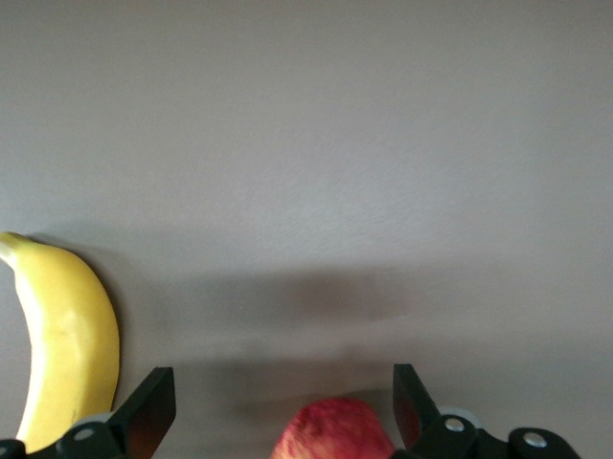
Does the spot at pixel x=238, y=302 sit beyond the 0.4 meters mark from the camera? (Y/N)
N

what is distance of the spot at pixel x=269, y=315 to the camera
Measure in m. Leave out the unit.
0.223

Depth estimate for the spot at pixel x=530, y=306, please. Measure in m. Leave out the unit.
0.214

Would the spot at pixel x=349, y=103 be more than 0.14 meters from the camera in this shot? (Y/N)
Y

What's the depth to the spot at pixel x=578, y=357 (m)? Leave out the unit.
0.211

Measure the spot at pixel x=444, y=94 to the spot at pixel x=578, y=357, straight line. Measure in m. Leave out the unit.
0.171

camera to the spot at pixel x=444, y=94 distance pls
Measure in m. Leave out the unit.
0.220

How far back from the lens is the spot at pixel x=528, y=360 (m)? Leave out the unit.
0.213

